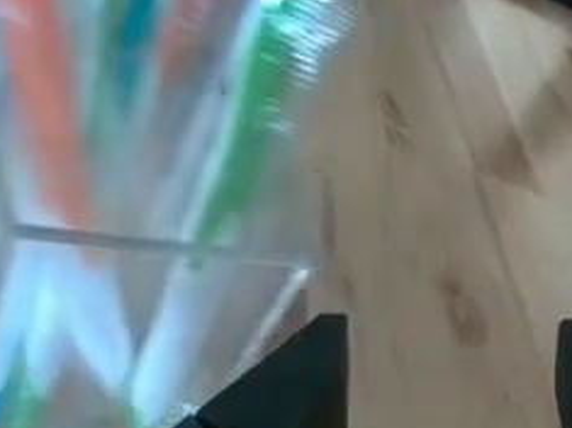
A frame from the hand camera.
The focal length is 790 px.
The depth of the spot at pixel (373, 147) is 34.1 cm.
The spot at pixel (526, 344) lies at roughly 28.5 cm from the camera.
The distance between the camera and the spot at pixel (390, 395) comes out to 24.0 cm.
